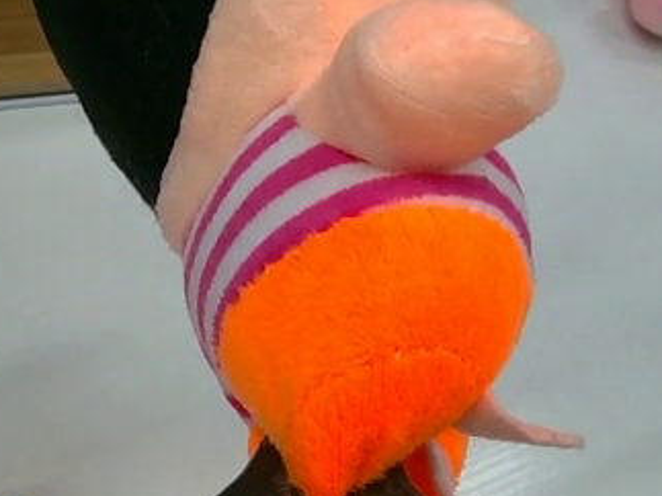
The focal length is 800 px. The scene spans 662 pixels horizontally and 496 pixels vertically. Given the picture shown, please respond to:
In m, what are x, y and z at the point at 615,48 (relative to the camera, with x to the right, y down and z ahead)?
(0.185, -0.129, 0.527)

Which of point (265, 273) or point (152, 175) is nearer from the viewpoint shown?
point (265, 273)

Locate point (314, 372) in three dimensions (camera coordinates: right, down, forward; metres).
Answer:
(-0.002, 0.017, 0.107)

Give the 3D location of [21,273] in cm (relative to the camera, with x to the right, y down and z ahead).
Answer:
(-13.8, 1.2, 36.4)

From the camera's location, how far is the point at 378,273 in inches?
4.31

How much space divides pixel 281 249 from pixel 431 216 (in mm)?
21

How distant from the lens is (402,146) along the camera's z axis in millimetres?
110

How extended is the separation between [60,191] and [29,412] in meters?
0.111

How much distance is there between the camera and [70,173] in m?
0.397

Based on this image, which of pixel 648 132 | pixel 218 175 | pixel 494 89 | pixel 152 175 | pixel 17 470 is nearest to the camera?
pixel 494 89

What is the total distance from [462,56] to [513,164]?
1.198 feet

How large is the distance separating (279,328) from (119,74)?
0.227 feet

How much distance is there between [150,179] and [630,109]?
41.1cm

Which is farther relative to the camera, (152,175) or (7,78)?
(7,78)

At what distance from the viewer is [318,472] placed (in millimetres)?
103

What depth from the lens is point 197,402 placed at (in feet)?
1.139

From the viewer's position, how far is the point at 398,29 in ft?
0.346

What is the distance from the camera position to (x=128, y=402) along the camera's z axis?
342mm

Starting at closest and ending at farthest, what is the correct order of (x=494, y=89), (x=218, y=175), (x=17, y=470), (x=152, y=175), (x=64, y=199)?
(x=494, y=89) → (x=218, y=175) → (x=152, y=175) → (x=17, y=470) → (x=64, y=199)

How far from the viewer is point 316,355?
4.25 inches

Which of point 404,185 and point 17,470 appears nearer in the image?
point 404,185

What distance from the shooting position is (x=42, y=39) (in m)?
0.420

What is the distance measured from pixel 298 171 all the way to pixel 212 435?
0.245 metres
